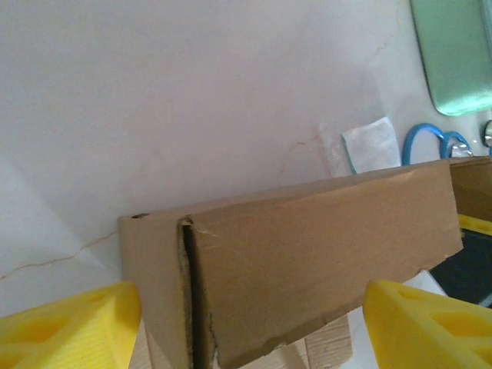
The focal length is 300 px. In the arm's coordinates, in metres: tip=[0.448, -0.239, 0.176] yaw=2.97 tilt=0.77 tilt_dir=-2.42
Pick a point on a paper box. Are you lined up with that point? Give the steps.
Paper box: at (240, 276)
Spot straight below the gripper: (249, 295)
Error right in the image ≈ -0.003 m
Error up in the image ≈ 0.007 m
Image right, in the arm's axes = (cos(yaw), sin(yaw)) = (cos(2.97), sin(2.97)) = (-0.985, 0.171)
Image up, in the arm's axes = (-sin(yaw), cos(yaw)) = (-0.171, -0.985)
Move = error right × image right + error up × image up = -0.003 × (-0.985, 0.171) + 0.007 × (-0.171, -0.985) = (0.002, -0.007) m
New position = tip + move = (0.448, -0.239) + (0.002, -0.007) = (0.450, -0.246) m
Length of the move = √(0.002² + (-0.007)²) = 0.007 m
Lined up (within 0.02 m)? 0.007 < 0.02, so yes
